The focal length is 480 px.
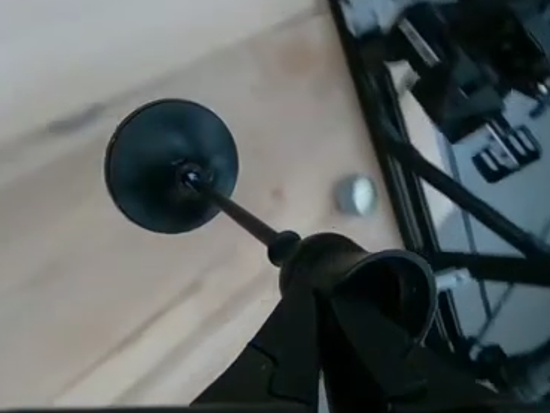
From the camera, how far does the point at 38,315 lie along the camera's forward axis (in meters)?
0.423

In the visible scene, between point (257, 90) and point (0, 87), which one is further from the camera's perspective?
point (257, 90)

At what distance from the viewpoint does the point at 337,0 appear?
658 mm

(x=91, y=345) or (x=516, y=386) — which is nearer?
(x=91, y=345)

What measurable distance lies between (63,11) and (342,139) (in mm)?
466

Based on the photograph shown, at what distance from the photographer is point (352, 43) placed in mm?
683

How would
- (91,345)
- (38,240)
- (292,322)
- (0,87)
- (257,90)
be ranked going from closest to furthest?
(292,322), (0,87), (38,240), (91,345), (257,90)

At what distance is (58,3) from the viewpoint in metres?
0.288

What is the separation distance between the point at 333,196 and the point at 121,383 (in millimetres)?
372

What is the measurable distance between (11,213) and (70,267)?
0.072m

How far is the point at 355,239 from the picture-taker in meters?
0.731

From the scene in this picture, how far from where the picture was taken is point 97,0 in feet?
0.997

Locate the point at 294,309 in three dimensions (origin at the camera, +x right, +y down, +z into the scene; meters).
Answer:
(0.004, 0.019, 0.088)

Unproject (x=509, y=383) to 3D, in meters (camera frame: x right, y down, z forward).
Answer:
(0.410, 0.311, 0.843)

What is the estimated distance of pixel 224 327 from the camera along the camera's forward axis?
0.566 meters

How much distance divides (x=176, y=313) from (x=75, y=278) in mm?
121

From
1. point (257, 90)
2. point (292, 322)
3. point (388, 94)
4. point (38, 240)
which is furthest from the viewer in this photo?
point (388, 94)

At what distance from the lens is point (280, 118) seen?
0.615 m

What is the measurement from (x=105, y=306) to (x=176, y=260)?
0.089m

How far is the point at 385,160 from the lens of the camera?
0.758 metres

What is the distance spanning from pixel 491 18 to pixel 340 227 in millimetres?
325

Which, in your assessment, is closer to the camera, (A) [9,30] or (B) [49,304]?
(A) [9,30]

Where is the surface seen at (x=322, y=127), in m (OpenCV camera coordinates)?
(0.065, -0.108, 0.669)
